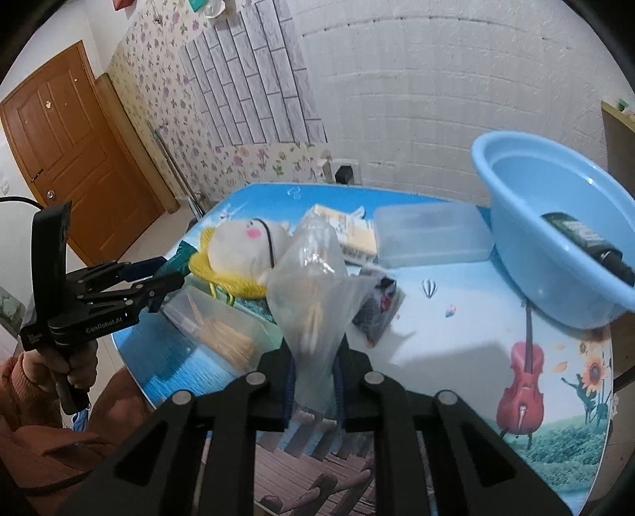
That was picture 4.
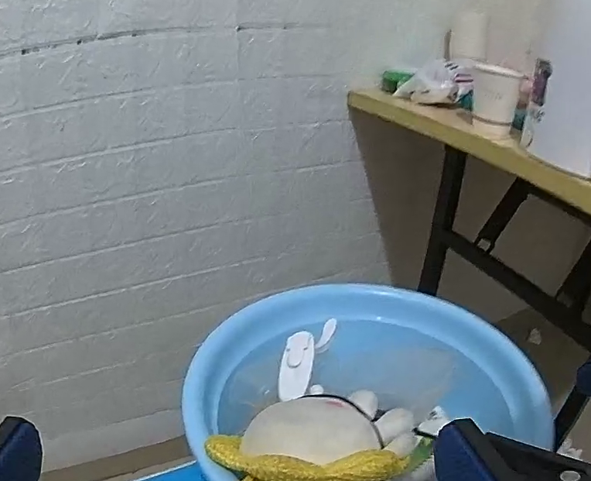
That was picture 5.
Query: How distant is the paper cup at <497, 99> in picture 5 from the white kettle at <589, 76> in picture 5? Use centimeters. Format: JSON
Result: {"estimate_cm": 15.1}
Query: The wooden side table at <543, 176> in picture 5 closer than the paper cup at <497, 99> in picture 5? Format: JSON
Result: {"estimate": true}
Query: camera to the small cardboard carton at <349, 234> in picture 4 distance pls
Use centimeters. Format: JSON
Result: {"estimate_cm": 21.2}
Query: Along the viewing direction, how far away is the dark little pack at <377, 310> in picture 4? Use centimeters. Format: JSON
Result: {"estimate_cm": 16.5}
